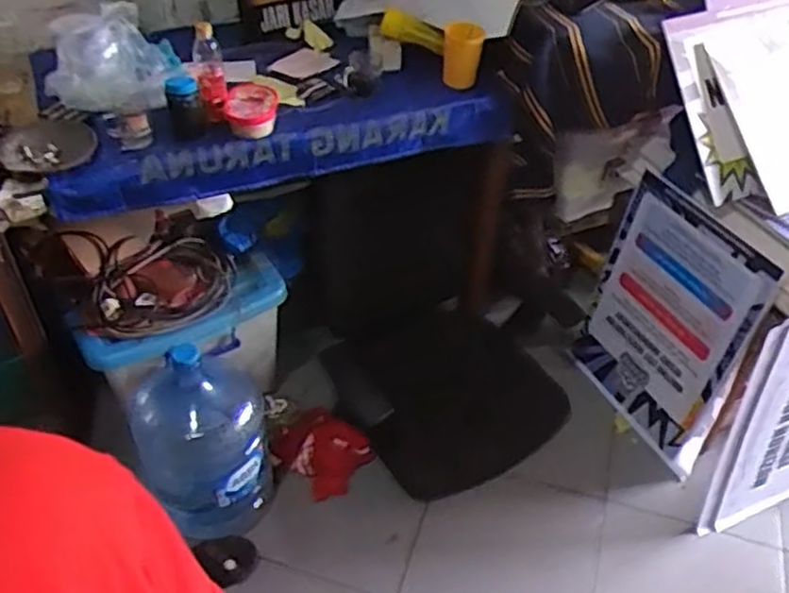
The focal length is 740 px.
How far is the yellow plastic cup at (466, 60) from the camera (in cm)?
166.5
